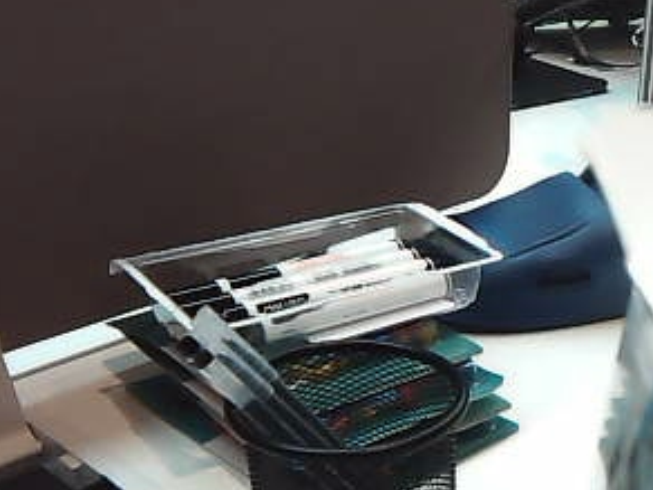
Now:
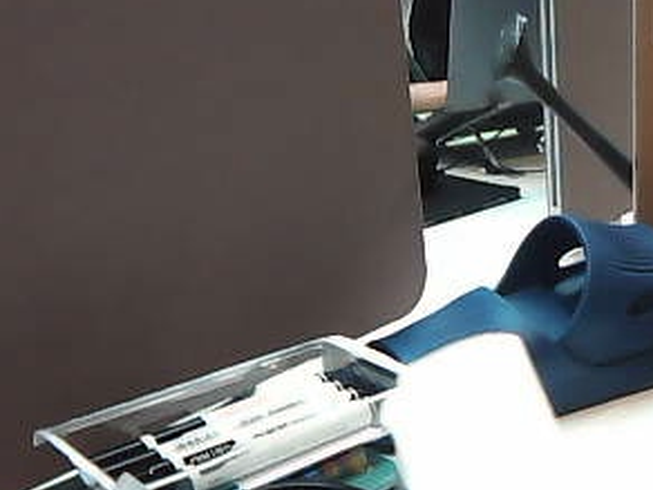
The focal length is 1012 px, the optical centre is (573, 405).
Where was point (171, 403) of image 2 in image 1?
[246, 249]
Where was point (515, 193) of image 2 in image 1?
[602, 86]
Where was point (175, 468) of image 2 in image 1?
[248, 314]
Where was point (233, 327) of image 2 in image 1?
[312, 184]
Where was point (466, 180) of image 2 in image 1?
[552, 67]
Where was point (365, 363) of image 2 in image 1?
[445, 233]
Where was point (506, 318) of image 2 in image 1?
[592, 207]
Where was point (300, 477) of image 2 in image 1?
[374, 338]
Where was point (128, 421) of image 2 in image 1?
[203, 262]
